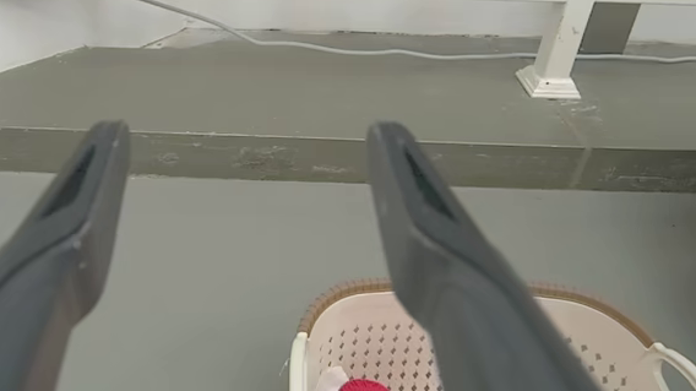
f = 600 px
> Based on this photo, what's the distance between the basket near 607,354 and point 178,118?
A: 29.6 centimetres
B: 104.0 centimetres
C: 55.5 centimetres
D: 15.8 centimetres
C: 55.5 centimetres
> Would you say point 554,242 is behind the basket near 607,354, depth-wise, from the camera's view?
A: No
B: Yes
B: Yes
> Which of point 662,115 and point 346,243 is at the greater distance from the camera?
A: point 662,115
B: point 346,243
A: point 662,115
